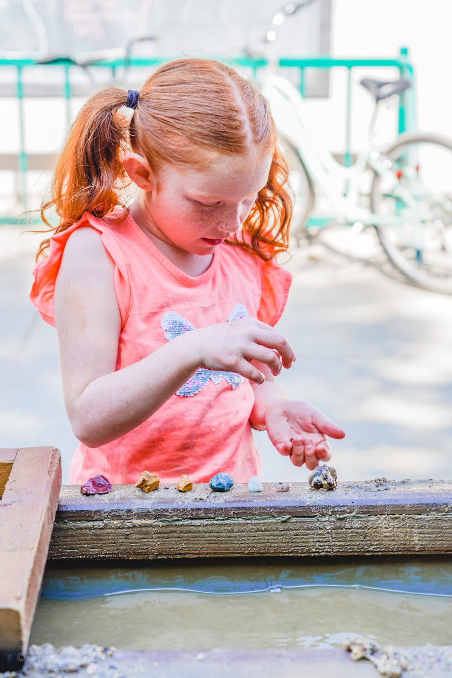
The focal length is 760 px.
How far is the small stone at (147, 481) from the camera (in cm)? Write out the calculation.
Edges: (139, 477), (158, 487)
Real span ≈ 2.4 cm
Apparent span = √((158 - 139)² + (487 - 477)²) = 21 px
Depth = focal length · real span / apparent span = 760 · 2.4 / 21 = 86.9 cm
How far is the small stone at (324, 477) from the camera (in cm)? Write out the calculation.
Edges: (308, 477), (337, 477)
Real span ≈ 3.2 cm
Apparent span = 337 - 308 = 29 px
Depth = focal length · real span / apparent span = 760 · 3.2 / 29 = 83.9 cm
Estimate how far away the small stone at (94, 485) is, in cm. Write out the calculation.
Edges: (80, 488), (111, 486)
Real span ≈ 3.6 cm
Apparent span = √((111 - 80)² + (488 - 486)²) = 31 px
Depth = focal length · real span / apparent span = 760 · 3.6 / 31 = 88.3 cm
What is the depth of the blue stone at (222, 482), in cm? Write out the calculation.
Edges: (208, 483), (233, 483)
Real span ≈ 2.8 cm
Apparent span = 233 - 208 = 25 px
Depth = focal length · real span / apparent span = 760 · 2.8 / 25 = 85.1 cm
